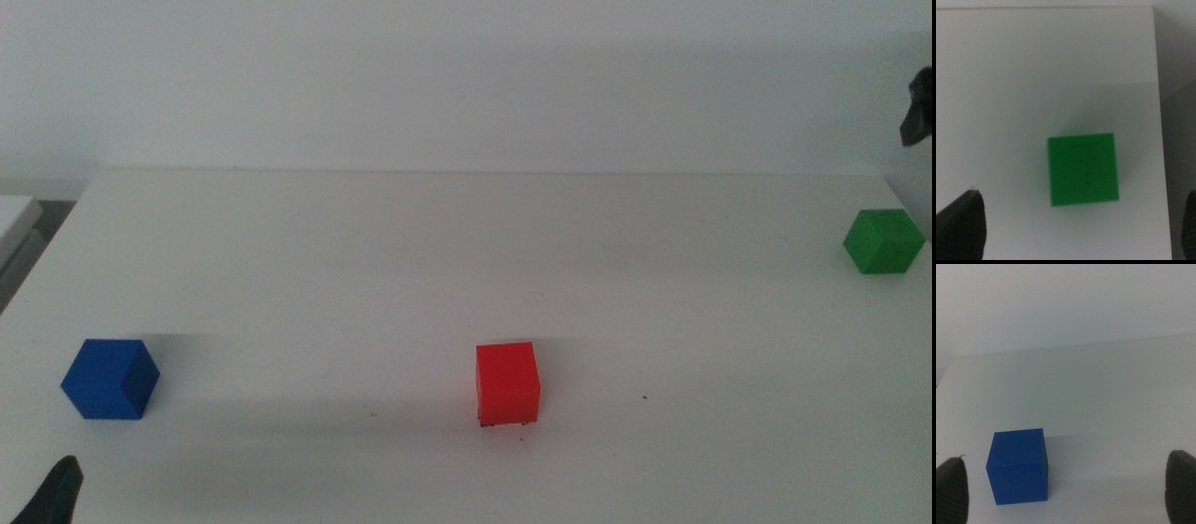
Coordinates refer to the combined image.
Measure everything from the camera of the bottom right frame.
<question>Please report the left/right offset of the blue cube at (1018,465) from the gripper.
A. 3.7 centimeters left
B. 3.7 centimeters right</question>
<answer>A</answer>
